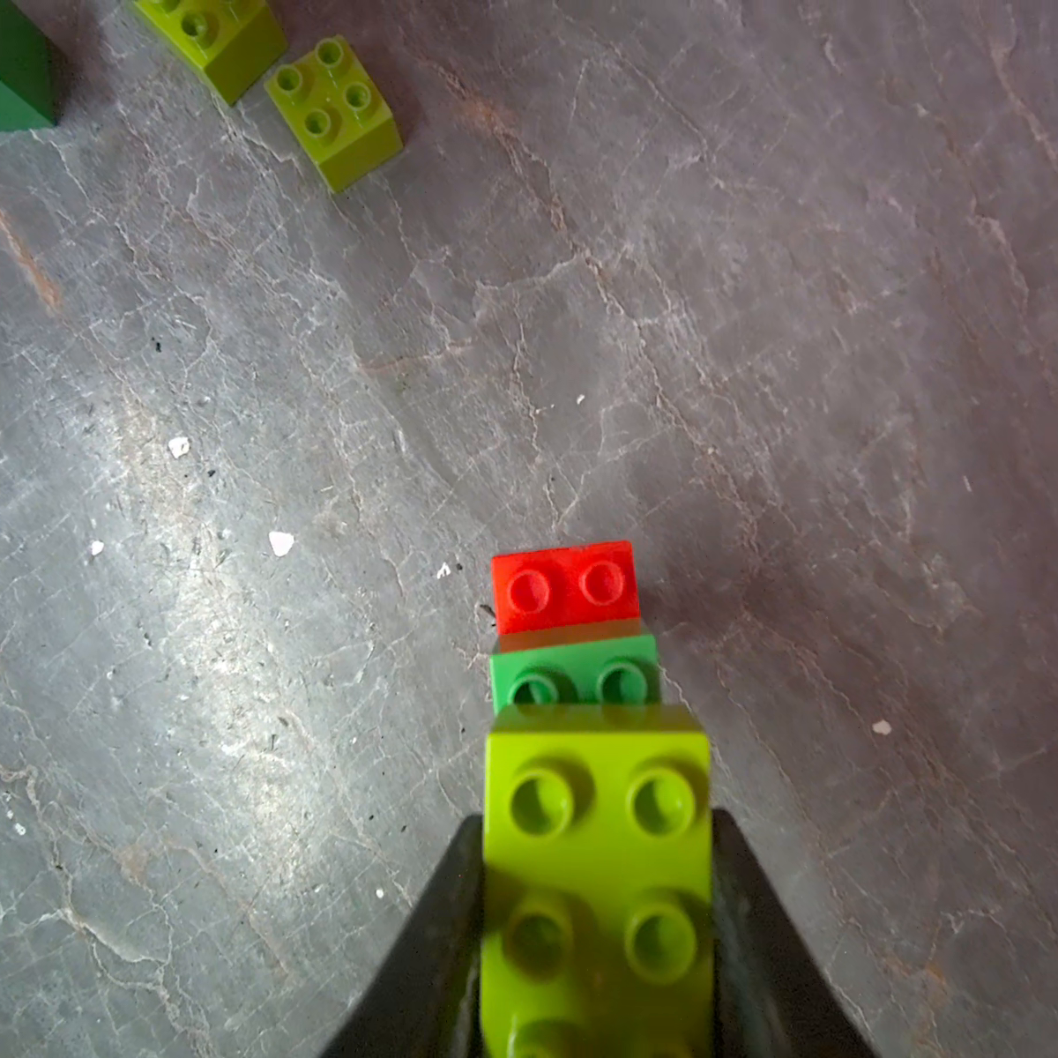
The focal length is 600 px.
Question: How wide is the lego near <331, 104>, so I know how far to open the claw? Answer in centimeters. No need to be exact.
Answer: 3

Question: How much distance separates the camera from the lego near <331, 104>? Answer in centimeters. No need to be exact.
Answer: 20

